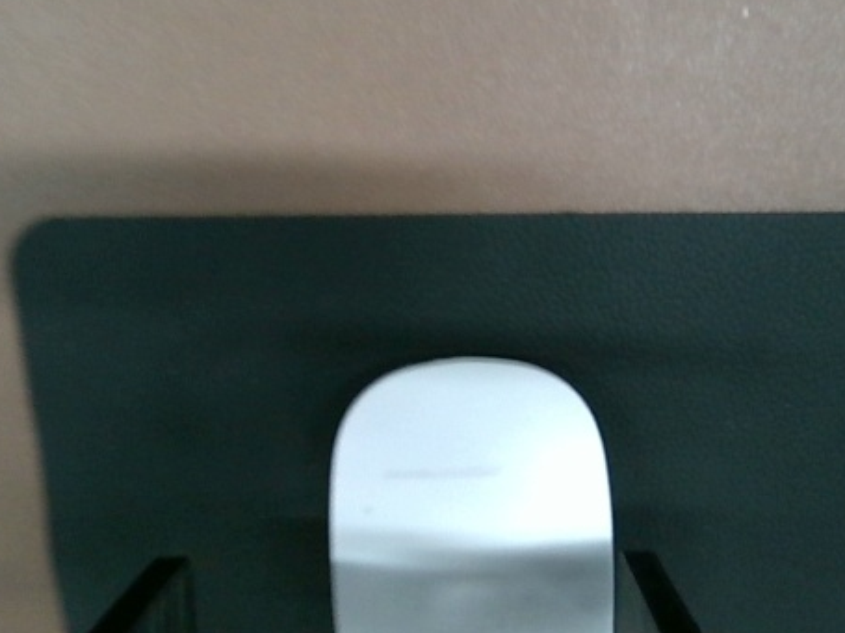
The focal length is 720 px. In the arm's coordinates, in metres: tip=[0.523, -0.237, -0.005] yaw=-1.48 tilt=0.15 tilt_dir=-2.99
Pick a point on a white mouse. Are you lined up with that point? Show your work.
White mouse: pixel (472, 539)
Where the gripper would land: (410, 567)
Offset right in the image ≈ 0.014 m
Offset up in the image ≈ 0.015 m
Image right, in the arm's axes = (cos(yaw), sin(yaw)) = (cos(-1.48), sin(-1.48)) = (0.091, -0.996)
Image up, in the arm's axes = (-sin(yaw), cos(yaw)) = (0.996, 0.091)
Move = offset right * image right + offset up * image up = 0.014 * (0.091, -0.996) + 0.015 * (0.996, 0.091) = (0.016, -0.013) m
Goal = tip + move = (0.523, -0.237) + (0.016, -0.013) = (0.539, -0.250) m
Length of the move = sqrt(0.016^2 + (-0.013)^2) = 0.021 m
Lined up (within 0.02 m)? 0.021 >= 0.02, so no
